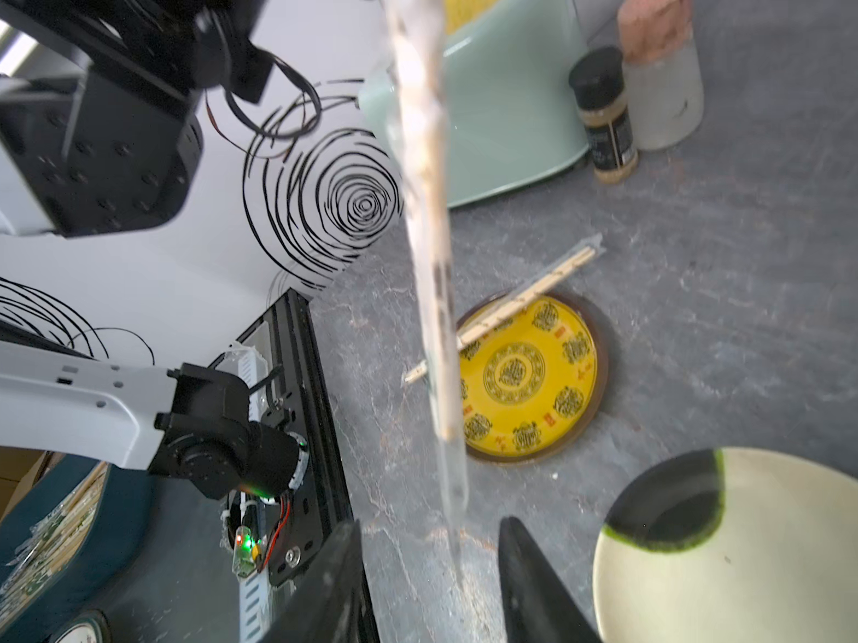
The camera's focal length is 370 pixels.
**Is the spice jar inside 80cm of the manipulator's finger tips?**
Yes

